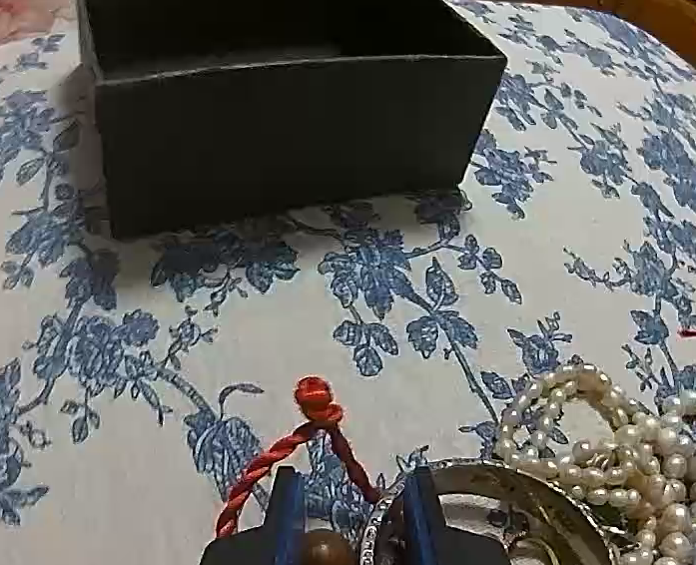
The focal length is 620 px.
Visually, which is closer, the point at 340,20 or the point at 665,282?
the point at 665,282

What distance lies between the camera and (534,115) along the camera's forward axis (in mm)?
281

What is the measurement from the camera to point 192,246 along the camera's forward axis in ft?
0.61

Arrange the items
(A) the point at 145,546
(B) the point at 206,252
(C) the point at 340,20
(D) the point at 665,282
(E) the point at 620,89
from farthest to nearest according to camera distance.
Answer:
(E) the point at 620,89 → (C) the point at 340,20 → (D) the point at 665,282 → (B) the point at 206,252 → (A) the point at 145,546

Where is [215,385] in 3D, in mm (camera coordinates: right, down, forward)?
(-34, 26, 155)

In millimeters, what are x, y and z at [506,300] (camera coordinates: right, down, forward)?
(51, 6, 193)

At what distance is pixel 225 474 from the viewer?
0.14 metres

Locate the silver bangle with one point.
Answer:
(493, 487)

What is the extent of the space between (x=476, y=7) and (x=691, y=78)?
17.0cm

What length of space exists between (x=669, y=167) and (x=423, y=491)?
9.86 inches

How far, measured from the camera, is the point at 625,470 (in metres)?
0.14

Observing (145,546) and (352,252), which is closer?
(145,546)

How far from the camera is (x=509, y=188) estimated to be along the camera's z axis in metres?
0.23

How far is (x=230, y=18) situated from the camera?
25.7cm

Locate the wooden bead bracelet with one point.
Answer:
[328,559]

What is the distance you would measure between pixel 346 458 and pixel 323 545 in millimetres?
20

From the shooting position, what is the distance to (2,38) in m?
0.81

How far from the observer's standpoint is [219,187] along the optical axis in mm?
181

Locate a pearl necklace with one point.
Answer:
(647,454)

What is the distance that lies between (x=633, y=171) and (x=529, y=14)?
0.572 ft

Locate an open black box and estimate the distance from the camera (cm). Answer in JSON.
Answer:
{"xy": [278, 85], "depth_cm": 16.1}
